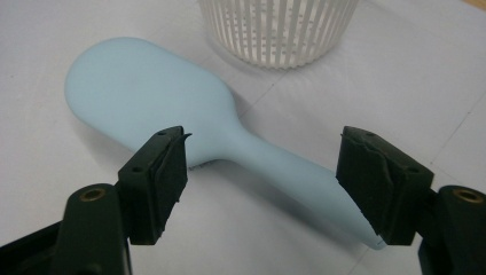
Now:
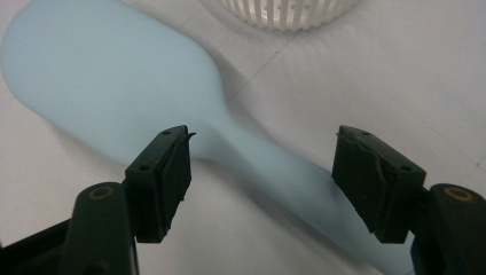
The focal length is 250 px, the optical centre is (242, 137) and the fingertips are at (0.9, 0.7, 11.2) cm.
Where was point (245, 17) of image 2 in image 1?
[249, 59]
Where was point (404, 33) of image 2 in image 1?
[367, 70]
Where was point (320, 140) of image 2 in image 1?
[312, 149]
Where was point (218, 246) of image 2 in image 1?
[231, 237]
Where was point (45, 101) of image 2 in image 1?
[94, 114]
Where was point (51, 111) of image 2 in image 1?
[98, 122]
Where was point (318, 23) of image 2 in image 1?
[302, 63]
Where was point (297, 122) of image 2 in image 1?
[293, 135]
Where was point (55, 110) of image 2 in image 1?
[102, 121]
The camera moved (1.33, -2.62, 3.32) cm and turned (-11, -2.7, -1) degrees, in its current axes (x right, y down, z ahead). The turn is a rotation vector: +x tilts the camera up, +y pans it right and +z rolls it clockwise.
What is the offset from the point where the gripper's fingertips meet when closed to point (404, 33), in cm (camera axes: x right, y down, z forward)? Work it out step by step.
Match in image 1: (367, 70)
Lens distortion: small
Without the rotation = (367, 70) rotated by (11, 2.7, 1) degrees = (394, 15)
Shift in y = 15 - 33 = -18 px
Pixels from centre = 15 - 137 = -122 px
Depth = (focal length * move down - pixels from centre * move ahead) / shift = (250 * (-2.62) - (-122) * 3.32) / (-18) = (-655 - (-405.04)) / (-18) = -249.96 / (-18) = 13.9 cm
Right of the camera = (x - centre x) * depth / focal length = (404 - 242) * 13.9 / 250 = 9.0 cm
Down from the camera = (y - centre y) * depth / focal length = (33 - 137) * 13.9 / 250 = -5.8 cm
Offset = (right, down, depth) - fingertips = (9.0, -5.8, 13.9) - (0.9, 0.7, 11.2) = (8.1, -6.5, 2.7) cm
If I closed now, would that point be between the fingertips? no
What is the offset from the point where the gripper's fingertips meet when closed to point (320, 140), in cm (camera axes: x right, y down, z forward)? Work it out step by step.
Match in image 1: (312, 149)
Lens distortion: small
Without the rotation = (312, 149) rotated by (11, 2.7, 1) degrees = (326, 102)
Shift in y = 102 - 140 = -38 px
Pixels from centre = 102 - 137 = -35 px
Depth = (focal length * move down - pixels from centre * move ahead) / shift = (250 * (-2.62) - (-35) * 3.32) / (-38) = (-655 - (-116.2)) / (-38) = -538.8 / (-38) = 14.2 cm
Right of the camera = (x - centre x) * depth / focal length = (320 - 242) * 14.2 / 250 = 4.4 cm
Down from the camera = (y - centre y) * depth / focal length = (140 - 137) * 14.2 / 250 = 0.2 cm
Offset = (right, down, depth) - fingertips = (4.4, 0.2, 14.2) - (0.9, 0.7, 11.2) = (3.5, -0.5, 3.0) cm
If I closed now, would that point be between the fingertips? no
